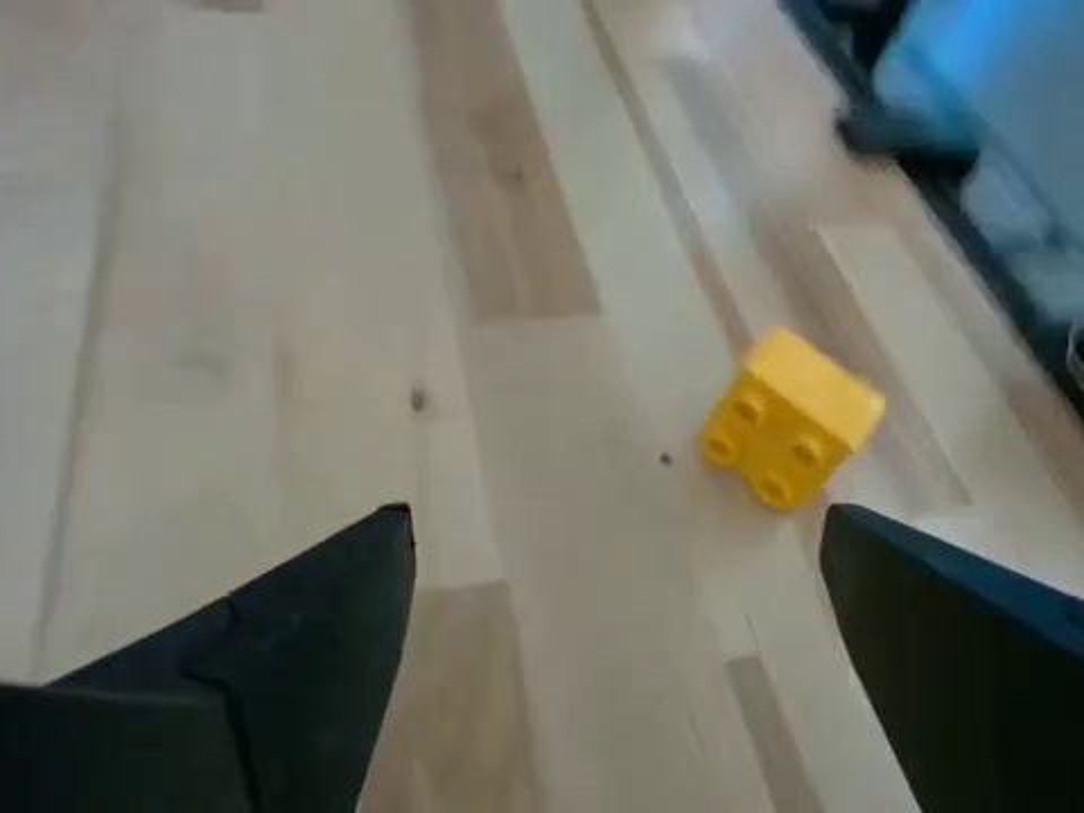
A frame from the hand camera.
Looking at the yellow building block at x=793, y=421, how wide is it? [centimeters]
It measures about 3cm.
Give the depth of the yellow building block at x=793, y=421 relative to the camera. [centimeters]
It's roughly 17cm from the lens.
